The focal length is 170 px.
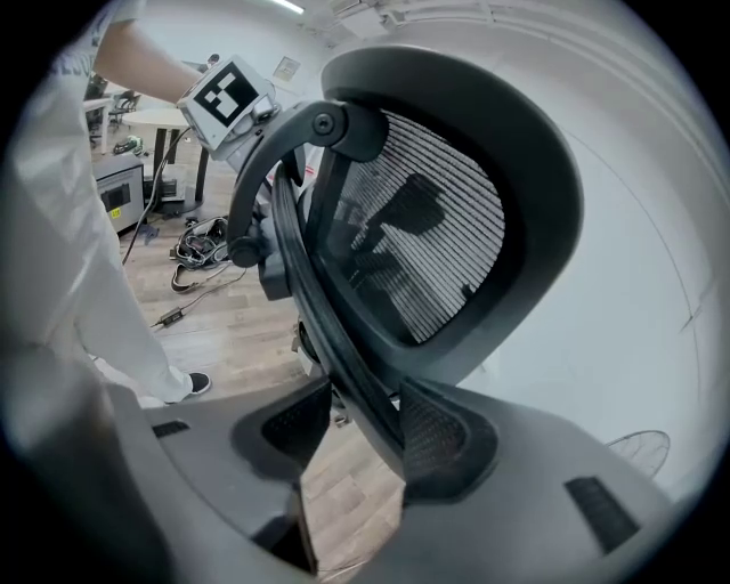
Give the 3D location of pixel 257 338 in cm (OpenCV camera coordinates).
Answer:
(-59.4, 26.0, 82.8)

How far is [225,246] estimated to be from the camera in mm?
920

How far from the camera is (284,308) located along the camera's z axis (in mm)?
1050

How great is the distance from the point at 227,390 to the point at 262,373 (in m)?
0.193

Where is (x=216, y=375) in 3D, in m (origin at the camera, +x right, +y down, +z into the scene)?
(-0.687, 0.391, 0.589)

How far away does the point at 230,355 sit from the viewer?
685 mm

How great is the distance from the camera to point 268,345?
0.847 meters

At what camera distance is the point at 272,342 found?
868 mm

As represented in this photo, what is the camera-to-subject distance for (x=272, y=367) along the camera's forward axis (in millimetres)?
790

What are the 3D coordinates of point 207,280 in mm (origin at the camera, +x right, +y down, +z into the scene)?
(-940, -63, 800)

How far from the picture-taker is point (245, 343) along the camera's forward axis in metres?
0.768

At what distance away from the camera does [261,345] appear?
0.821 metres

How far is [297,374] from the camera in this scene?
85.3 cm
